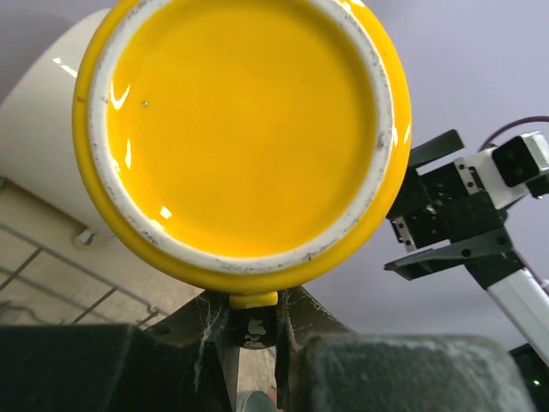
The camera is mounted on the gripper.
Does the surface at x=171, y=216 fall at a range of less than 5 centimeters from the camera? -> Nope
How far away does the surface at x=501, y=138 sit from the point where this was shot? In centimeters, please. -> 67 centimeters
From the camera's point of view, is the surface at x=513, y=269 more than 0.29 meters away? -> Yep
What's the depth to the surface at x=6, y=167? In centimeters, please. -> 36 centimeters
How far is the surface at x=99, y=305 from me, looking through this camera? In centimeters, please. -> 44 centimeters
